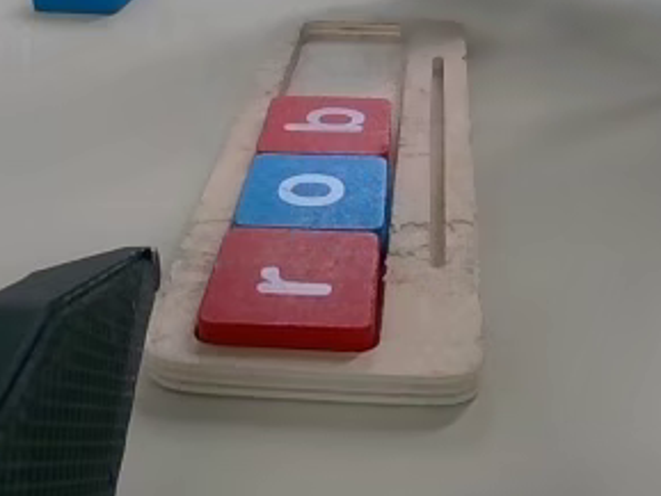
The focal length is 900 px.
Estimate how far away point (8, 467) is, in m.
0.064
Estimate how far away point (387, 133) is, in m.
0.205
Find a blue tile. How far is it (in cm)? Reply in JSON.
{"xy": [291, 190], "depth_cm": 18.3}
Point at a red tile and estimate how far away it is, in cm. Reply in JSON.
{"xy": [287, 291], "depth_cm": 15.5}
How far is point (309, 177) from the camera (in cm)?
18.7
